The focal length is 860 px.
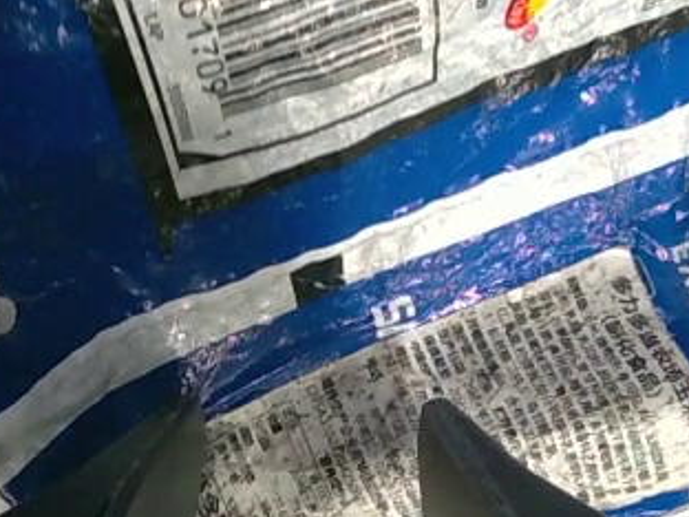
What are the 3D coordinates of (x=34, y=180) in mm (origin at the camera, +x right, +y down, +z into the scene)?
(-42, -11, 117)

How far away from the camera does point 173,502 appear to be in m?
0.124

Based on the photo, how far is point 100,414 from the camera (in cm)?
13.3

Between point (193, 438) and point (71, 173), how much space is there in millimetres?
48

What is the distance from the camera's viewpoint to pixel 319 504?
15.2 centimetres

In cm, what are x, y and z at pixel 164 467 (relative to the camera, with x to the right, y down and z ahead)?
(-2.5, 2.9, 11.8)

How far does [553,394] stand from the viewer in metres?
0.159

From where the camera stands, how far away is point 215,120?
119 mm

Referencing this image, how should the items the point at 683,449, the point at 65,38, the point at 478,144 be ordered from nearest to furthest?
the point at 65,38
the point at 478,144
the point at 683,449

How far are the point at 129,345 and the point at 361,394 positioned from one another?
4.4 centimetres

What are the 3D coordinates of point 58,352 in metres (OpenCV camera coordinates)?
(-0.043, 0.014, 0.127)

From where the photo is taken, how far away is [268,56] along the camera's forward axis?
0.117 meters

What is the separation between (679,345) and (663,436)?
0.017 meters

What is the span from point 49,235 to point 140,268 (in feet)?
0.045

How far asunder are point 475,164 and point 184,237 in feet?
0.161

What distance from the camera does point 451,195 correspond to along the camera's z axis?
0.471 feet

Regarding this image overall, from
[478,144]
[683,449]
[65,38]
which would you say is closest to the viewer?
[65,38]

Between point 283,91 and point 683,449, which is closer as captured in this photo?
point 283,91

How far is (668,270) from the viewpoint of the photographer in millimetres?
165

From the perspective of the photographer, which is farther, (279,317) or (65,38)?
(279,317)

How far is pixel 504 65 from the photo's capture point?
0.133m

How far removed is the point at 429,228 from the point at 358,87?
3.1 cm

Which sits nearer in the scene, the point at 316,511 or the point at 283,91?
the point at 283,91
